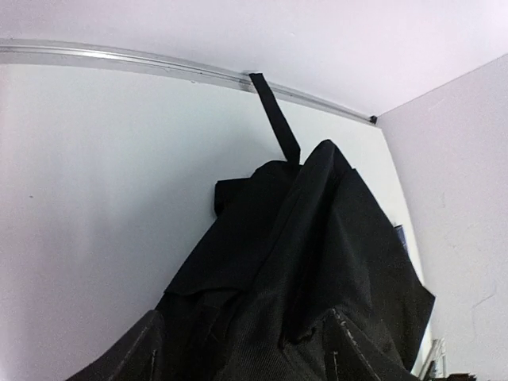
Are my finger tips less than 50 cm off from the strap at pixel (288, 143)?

Yes.

